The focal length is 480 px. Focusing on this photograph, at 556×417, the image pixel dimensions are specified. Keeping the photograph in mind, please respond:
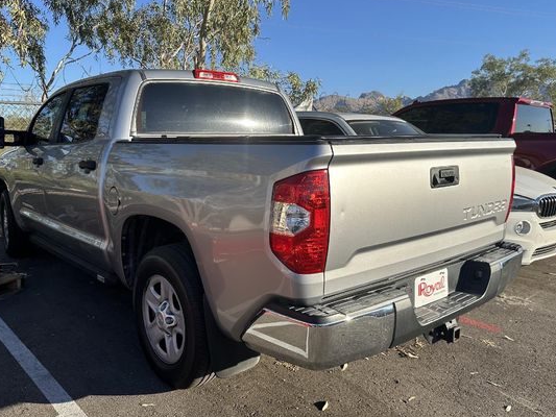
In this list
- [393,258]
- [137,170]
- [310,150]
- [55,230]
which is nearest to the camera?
[310,150]

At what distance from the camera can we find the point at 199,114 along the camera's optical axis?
12.1ft

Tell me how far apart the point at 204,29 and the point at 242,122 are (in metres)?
9.62

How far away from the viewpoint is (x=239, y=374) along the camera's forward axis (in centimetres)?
305

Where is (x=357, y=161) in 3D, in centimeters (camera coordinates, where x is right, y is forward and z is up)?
(35, 213, 21)

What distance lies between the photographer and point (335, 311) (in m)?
2.08

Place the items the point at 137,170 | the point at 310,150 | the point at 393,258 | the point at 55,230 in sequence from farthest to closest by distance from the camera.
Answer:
the point at 55,230
the point at 137,170
the point at 393,258
the point at 310,150

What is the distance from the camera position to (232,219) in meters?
2.24

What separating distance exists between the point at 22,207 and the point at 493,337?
15.0 feet

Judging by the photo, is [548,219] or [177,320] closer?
[177,320]

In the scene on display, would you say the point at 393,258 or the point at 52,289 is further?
the point at 52,289

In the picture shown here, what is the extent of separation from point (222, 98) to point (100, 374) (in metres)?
2.21

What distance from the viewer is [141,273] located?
2935mm

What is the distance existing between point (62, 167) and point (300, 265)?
2651mm

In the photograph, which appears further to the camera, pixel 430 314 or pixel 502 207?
pixel 502 207

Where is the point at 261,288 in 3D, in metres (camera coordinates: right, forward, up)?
(-0.08, 2.16, -0.36)

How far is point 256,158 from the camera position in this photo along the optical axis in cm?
217

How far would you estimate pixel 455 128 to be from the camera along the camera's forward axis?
7112 mm

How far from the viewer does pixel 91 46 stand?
56.1 feet

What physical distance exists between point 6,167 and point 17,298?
1.72 metres

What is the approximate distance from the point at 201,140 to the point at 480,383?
2255 mm

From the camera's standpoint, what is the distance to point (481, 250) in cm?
300

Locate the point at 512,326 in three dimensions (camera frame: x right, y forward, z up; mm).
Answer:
(1882, 3867, -950)
